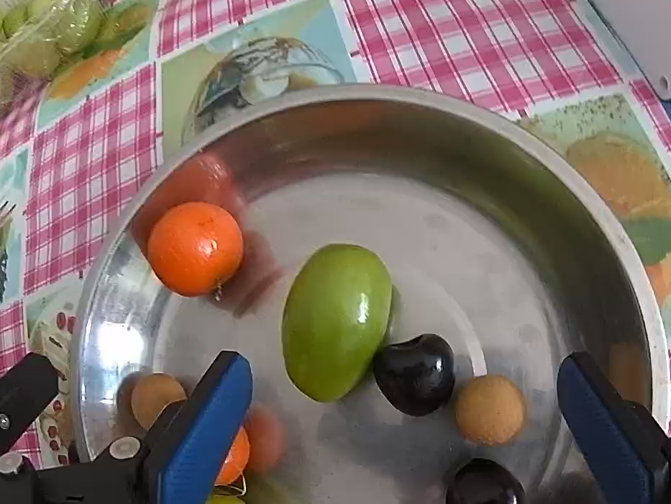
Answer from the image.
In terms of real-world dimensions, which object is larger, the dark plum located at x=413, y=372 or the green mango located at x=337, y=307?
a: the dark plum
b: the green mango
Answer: b
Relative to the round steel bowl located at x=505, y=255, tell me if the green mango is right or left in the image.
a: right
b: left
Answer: b
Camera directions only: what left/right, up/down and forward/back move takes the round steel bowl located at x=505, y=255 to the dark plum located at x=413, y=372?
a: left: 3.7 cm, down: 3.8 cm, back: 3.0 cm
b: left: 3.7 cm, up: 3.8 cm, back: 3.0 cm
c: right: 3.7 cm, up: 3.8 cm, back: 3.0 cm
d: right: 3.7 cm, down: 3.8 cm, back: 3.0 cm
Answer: a
